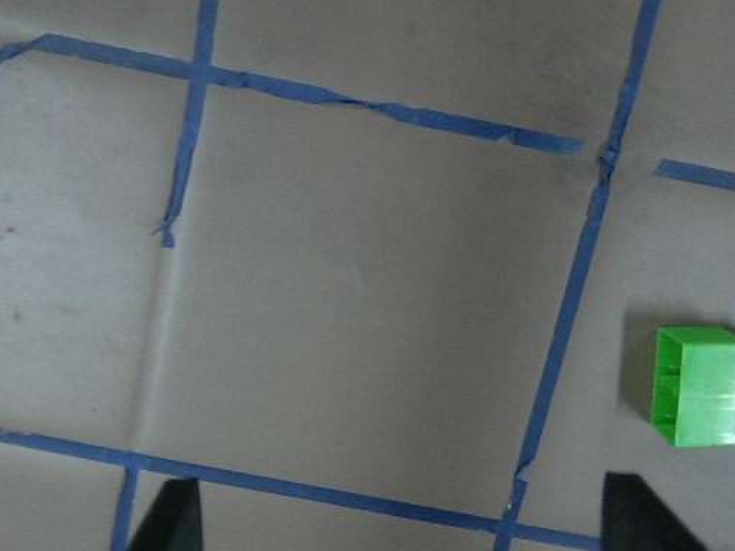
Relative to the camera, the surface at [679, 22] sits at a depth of 37 centimeters.
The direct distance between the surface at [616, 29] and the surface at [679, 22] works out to 3 centimeters.
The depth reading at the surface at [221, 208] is 38 centimeters.
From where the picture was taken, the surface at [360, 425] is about 42 centimeters away.
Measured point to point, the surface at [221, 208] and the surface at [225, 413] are 13 centimeters apart.
